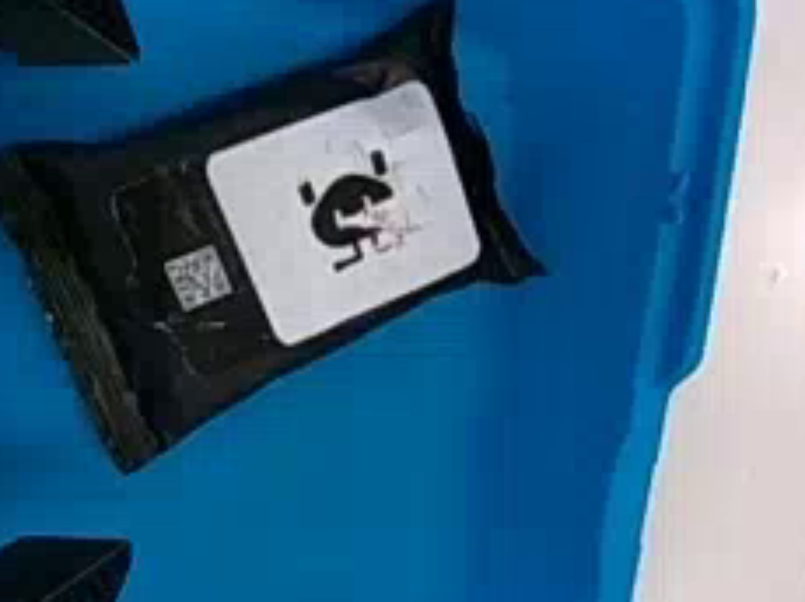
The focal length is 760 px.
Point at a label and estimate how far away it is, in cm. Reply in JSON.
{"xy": [337, 190], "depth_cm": 20.9}
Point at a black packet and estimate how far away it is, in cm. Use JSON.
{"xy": [208, 232], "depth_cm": 20.0}
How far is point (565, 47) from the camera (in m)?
0.237
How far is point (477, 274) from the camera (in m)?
0.232
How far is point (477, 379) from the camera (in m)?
0.269
